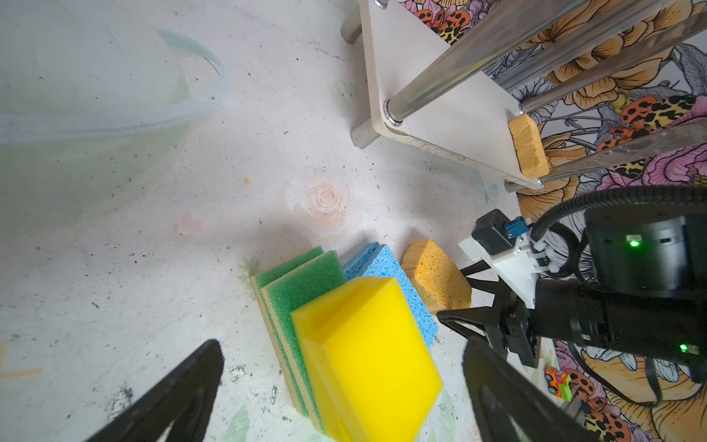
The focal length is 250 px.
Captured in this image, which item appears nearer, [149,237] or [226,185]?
[149,237]

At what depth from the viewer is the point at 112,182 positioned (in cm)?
17.8

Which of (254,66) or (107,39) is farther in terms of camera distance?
(254,66)

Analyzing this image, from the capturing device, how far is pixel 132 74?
200 mm

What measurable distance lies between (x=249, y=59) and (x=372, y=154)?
0.18 metres

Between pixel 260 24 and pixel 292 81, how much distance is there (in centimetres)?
6.8

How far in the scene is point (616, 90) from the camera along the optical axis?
0.54 metres

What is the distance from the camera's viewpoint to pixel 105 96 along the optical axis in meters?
0.19

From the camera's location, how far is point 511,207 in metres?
0.59

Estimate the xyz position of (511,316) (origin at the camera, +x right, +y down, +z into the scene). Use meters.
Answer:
(0.170, 0.098, 0.253)

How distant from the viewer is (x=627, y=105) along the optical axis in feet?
1.74

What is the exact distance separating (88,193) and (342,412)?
21.5cm

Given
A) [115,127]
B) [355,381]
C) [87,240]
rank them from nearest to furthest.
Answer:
[355,381], [87,240], [115,127]

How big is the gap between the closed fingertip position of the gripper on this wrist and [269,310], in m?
0.12

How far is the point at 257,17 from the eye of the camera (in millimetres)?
284

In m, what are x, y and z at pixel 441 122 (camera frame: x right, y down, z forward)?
(0.134, -0.117, 0.344)

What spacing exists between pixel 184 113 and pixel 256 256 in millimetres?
132

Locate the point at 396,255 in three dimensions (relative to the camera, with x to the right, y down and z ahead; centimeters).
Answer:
(6.8, 5.3, 32.9)

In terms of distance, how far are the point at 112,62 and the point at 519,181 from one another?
0.61 meters

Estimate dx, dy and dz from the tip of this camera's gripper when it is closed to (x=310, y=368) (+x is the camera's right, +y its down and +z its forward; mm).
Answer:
(-24, 52, 80)

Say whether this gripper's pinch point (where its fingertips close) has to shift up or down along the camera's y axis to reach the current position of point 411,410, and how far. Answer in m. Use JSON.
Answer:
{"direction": "down", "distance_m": 0.068}

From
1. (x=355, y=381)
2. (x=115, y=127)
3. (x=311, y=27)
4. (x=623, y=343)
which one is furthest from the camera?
(x=311, y=27)

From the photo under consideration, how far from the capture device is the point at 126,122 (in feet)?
0.63

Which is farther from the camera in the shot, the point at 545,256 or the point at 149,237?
the point at 545,256

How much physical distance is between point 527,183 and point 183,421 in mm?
618

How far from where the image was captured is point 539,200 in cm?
64.8

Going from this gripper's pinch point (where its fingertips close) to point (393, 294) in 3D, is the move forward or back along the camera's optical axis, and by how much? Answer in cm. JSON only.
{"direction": "forward", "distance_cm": 7.9}
